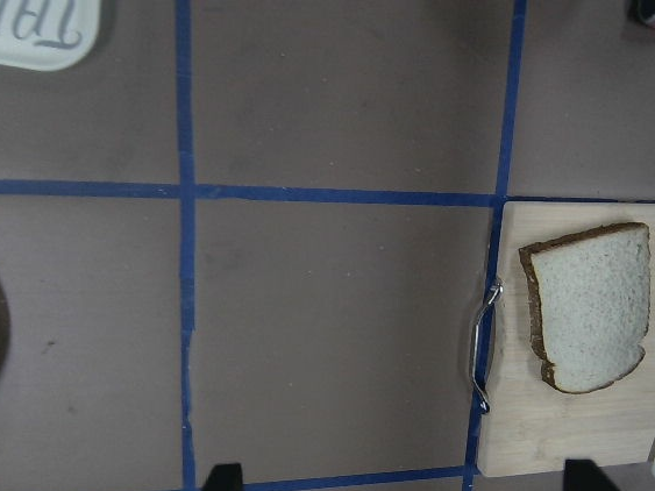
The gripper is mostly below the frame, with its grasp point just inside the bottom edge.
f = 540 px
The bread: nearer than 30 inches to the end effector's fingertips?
Yes.
